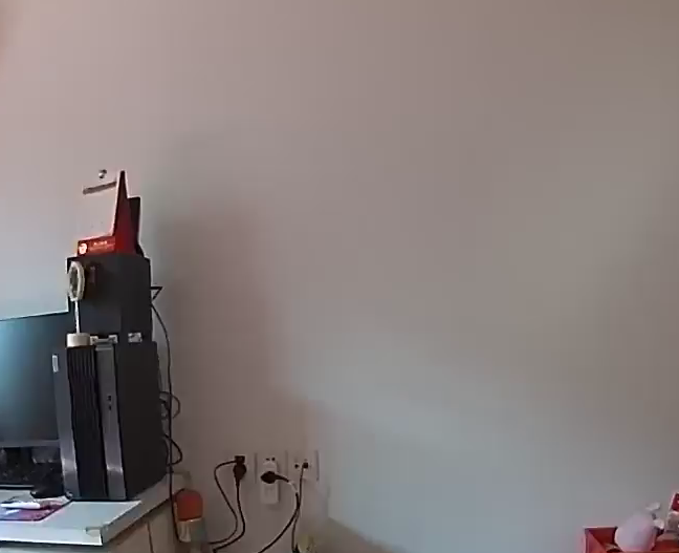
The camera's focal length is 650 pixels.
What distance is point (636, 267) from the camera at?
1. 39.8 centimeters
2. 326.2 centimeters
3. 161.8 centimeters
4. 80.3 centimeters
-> 3. 161.8 centimeters
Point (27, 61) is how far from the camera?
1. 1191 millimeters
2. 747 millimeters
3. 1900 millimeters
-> 3. 1900 millimeters
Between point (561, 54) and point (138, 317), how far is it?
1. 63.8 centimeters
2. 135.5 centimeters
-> 2. 135.5 centimeters
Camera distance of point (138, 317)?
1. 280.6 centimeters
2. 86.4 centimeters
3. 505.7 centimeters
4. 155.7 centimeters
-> 4. 155.7 centimeters
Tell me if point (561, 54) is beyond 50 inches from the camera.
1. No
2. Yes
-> 2. Yes
